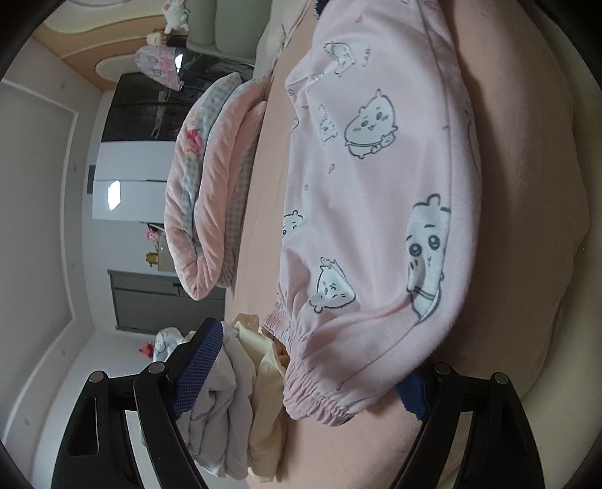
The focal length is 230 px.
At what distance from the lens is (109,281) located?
223.8cm

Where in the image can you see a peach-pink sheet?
(527, 187)

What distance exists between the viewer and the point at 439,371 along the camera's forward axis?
71 millimetres

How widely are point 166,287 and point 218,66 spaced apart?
2519mm

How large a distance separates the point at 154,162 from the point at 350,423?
8.260 feet

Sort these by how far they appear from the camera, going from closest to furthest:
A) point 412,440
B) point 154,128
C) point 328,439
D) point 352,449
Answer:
point 412,440 → point 352,449 → point 328,439 → point 154,128

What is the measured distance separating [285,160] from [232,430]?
0.402m

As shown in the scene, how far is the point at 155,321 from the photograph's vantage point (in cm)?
258.5

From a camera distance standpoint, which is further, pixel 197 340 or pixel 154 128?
pixel 154 128

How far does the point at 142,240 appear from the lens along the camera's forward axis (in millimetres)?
2190

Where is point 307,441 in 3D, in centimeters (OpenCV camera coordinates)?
(1.1, 19.4, 19.2)

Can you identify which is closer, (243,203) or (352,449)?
(352,449)

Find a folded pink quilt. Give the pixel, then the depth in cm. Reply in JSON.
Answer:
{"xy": [211, 196], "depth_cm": 80.6}

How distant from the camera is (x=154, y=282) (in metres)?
2.404

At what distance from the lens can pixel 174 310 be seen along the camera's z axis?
8.505 feet

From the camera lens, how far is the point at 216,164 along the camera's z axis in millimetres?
765

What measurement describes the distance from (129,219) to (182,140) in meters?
1.852

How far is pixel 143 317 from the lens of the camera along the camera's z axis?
252.6 centimetres

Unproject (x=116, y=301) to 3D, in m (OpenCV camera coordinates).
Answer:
(-2.375, 0.562, 2.360)
